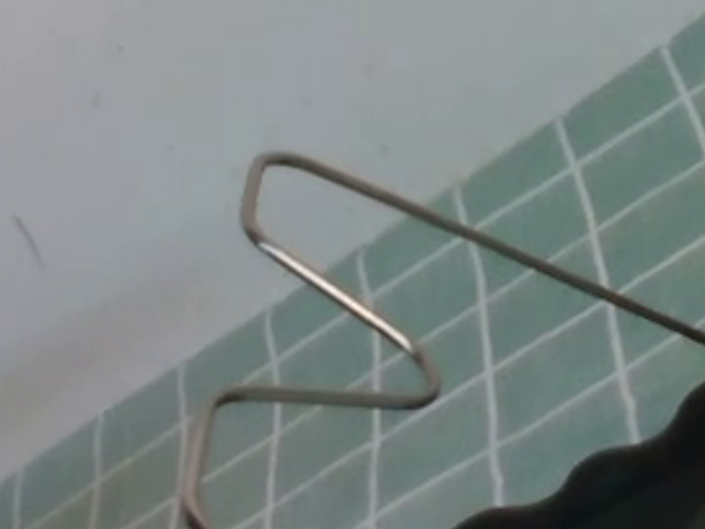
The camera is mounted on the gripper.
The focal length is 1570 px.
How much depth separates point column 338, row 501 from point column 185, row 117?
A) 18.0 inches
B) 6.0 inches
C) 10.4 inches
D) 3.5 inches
D
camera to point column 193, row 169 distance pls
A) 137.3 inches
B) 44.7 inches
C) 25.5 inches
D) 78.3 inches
C
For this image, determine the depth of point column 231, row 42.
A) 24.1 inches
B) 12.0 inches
A
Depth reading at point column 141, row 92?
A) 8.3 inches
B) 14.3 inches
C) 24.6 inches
C
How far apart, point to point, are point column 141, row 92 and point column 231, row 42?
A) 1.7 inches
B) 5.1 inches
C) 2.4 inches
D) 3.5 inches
A
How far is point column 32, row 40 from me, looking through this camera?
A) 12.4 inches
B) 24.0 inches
B
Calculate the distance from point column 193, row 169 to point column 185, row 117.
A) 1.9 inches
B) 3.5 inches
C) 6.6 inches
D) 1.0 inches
D
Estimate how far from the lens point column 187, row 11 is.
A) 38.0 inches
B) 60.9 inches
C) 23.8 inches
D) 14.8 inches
C
